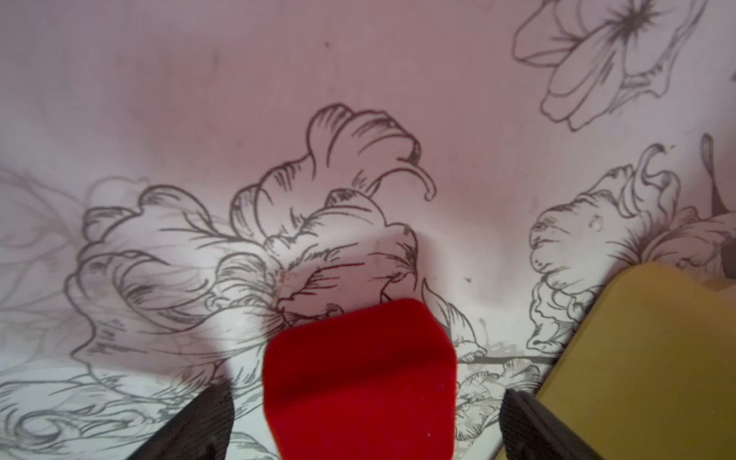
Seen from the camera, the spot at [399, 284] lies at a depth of 3.8 inches.
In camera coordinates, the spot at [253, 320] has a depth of 3.5 inches.
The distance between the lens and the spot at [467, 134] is 3.2 inches.
